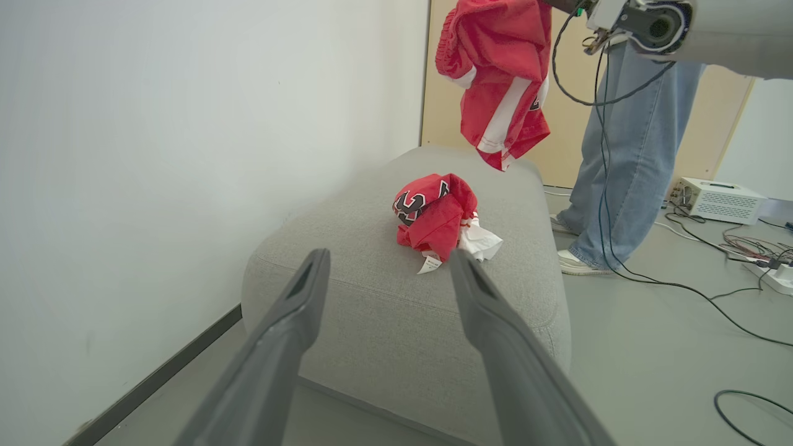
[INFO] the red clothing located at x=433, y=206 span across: 10.8 centimetres.
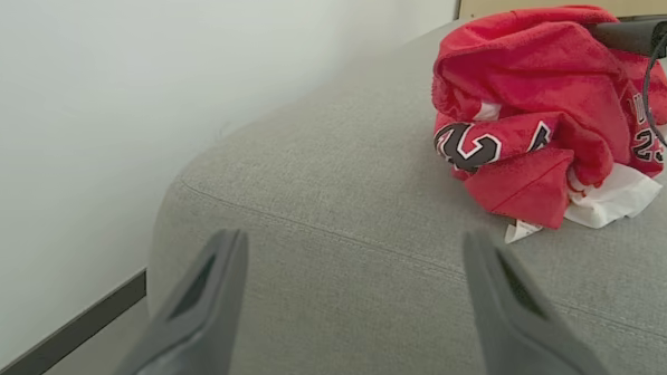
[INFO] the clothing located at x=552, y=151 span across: 17.4 centimetres.
